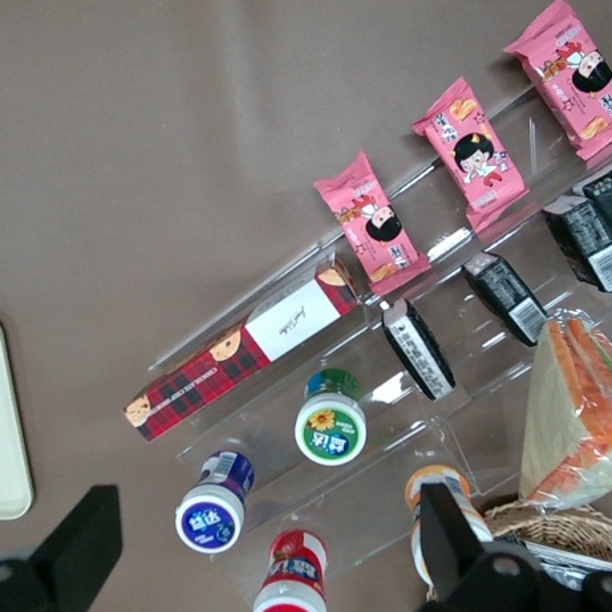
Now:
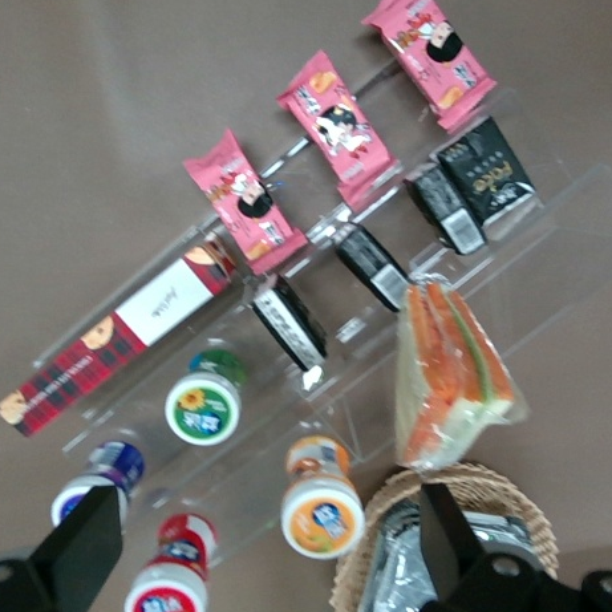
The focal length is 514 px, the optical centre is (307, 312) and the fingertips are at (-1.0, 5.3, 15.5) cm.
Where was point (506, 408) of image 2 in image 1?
out of view
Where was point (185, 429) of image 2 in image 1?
[312, 448]
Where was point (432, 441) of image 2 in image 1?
[570, 483]
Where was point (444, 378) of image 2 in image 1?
[603, 423]
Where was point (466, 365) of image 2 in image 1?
out of view
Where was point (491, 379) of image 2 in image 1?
out of view
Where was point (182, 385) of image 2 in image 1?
[314, 405]
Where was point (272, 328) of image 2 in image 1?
[403, 354]
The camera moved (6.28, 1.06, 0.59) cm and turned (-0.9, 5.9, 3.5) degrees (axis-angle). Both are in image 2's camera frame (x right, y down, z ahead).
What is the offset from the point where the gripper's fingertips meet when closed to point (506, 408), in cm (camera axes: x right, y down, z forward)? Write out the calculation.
Same point in image 1: out of view, so can't triangulate
Estimated depth: about 29.5 cm
Right of the camera = (x - centre x) * depth / focal length = (506 - 307) * 29.5 / 514 = 11.4 cm
Down from the camera = (y - centre y) * depth / focal length = (408 - 312) * 29.5 / 514 = 5.5 cm
Offset = (right, down, depth) - fingertips = (11.4, 5.5, 29.5) - (-1.0, 5.3, 15.5) = (12.4, 0.2, 14.0) cm
Between the fingers? no
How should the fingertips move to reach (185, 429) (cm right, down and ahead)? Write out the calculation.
Same point in image 1: (312, 448)
Lens distortion: small
With the camera's turn undone = (312, 448) rotated by (0.9, -5.9, -3.5) degrees = (267, 441)
Shift in x = 267 - 185 = 82 px
Pixels from centre = 267 - 307 = -40 px
Depth = (focal length * move right - pixels from centre * move ahead) / shift = (514 * 6.28 - (-40) * 0.59) / 82 = (3227.92 - (-23.6)) / 82 = 3251.52 / 82 = 39.7 cm
Right of the camera = (x - centre x) * depth / focal length = (185 - 307) * 39.7 / 514 = -9.4 cm
Down from the camera = (y - centre y) * depth / focal length = (429 - 312) * 39.7 / 514 = 9.0 cm
Offset = (right, down, depth) - fingertips = (-9.4, 9.0, 39.7) - (-1.0, 5.3, 15.5) = (-8.4, 3.7, 24.2) cm
Between the fingers? no
